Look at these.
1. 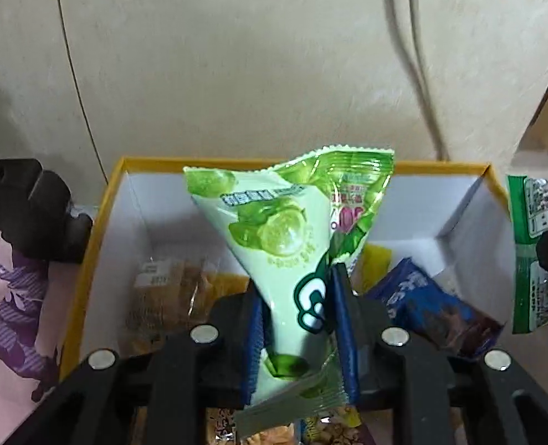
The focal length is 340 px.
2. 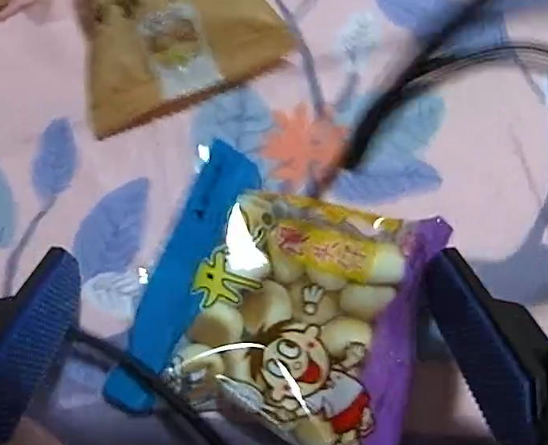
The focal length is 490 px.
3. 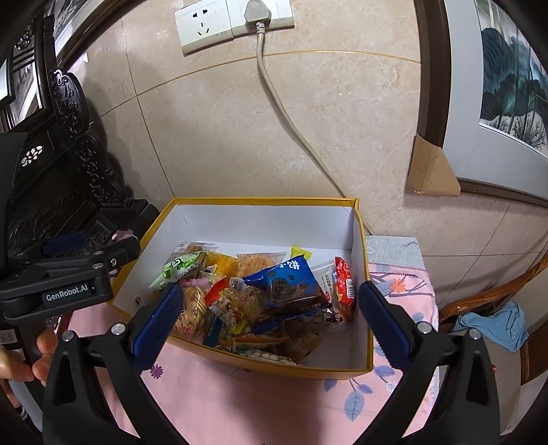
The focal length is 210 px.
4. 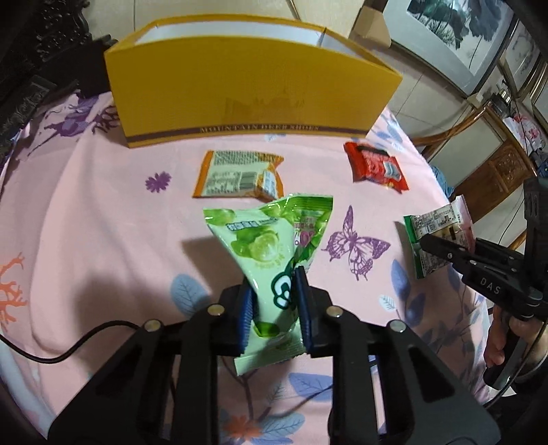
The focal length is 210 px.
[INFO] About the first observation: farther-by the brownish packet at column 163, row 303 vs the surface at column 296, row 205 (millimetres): 129
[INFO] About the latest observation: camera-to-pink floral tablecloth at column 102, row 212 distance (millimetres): 150
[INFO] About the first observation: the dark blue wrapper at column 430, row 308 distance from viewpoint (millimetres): 224
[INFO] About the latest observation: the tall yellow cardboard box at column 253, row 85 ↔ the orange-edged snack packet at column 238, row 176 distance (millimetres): 92
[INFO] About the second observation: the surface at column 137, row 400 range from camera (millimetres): 118
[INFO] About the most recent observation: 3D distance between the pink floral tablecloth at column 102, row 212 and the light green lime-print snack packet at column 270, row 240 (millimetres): 164
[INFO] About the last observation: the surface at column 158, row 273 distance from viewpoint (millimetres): 141
